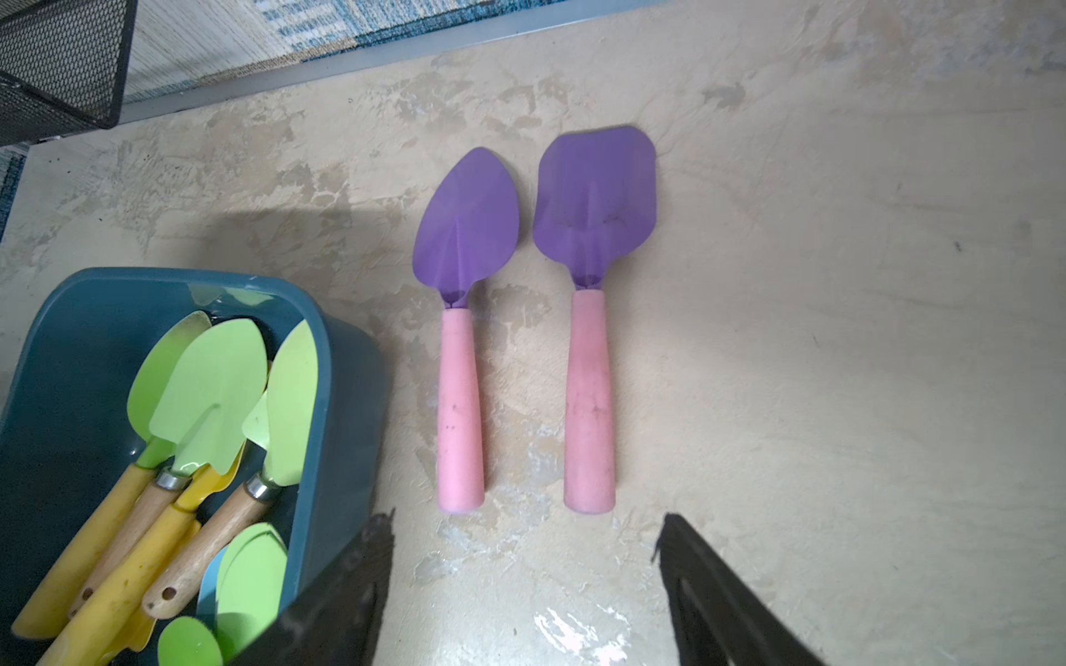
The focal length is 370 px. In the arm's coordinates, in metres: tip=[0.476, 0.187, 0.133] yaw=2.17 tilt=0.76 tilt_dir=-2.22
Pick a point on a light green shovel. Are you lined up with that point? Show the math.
Light green shovel: pixel (294, 371)
Where the gripper would land if lowered straight down: (581, 492)
Offset right in the image ≈ -0.178 m
Offset up in the image ≈ 0.059 m
Image right, in the arm's axes = (cos(yaw), sin(yaw)) = (cos(2.17), sin(2.17)) = (-0.564, 0.826)
Image up, in the arm's axes = (-sin(yaw), cos(yaw)) = (-0.826, -0.564)
Move = offset right × image right + offset up × image up = -0.178 × (-0.564, 0.826) + 0.059 × (-0.826, -0.564) = (0.052, -0.180) m
Goal = tip + move = (0.476, 0.187) + (0.052, -0.180) = (0.528, 0.007) m
Length of the move = √(0.052² + (-0.180)²) = 0.187 m
Lined up (within 0.02 m)? 0.187 ≥ 0.02, so no
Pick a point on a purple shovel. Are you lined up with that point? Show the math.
Purple shovel: pixel (468, 232)
Where the gripper would land if lowered straight down: (581, 492)
Offset right in the image ≈ -0.062 m
Offset up in the image ≈ 0.131 m
Image right, in the arm's axes = (cos(yaw), sin(yaw)) = (cos(2.17), sin(2.17)) = (-0.564, 0.826)
Image up, in the arm's axes = (-sin(yaw), cos(yaw)) = (-0.826, -0.564)
Move = offset right × image right + offset up × image up = -0.062 × (-0.564, 0.826) + 0.131 × (-0.826, -0.564) = (-0.073, -0.125) m
Goal = tip + move = (0.476, 0.187) + (-0.073, -0.125) = (0.403, 0.062) m
Length of the move = √((-0.073)² + (-0.125)²) = 0.145 m
Lined up (within 0.02 m)? 0.145 ≥ 0.02, so no
